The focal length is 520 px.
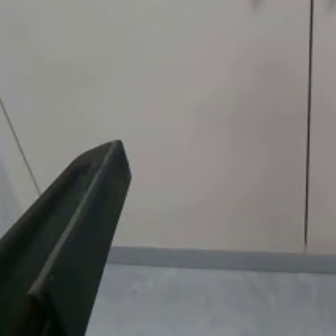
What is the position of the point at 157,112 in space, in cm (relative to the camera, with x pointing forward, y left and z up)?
(71.6, 1.0, 7.5)

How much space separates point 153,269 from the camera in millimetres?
1010

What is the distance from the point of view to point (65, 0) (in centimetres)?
63.8

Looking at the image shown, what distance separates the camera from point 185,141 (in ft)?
2.43

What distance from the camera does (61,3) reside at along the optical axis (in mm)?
643

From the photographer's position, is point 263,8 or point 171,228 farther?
point 171,228

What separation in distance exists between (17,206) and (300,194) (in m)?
0.45

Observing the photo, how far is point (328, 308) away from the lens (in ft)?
2.89

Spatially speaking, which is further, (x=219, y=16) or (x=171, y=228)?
(x=171, y=228)

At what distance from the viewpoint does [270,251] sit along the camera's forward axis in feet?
2.83

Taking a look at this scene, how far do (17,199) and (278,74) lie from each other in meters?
0.47

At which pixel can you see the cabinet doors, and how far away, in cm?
(308, 61), 61.4 cm

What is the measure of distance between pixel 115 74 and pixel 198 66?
0.11 m

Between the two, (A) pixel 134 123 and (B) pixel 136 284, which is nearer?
(A) pixel 134 123

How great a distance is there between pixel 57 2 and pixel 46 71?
0.333ft

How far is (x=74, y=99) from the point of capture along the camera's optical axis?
730 mm

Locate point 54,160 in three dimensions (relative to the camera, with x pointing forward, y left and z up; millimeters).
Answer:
(814, 162, 10)

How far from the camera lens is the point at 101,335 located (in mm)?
935
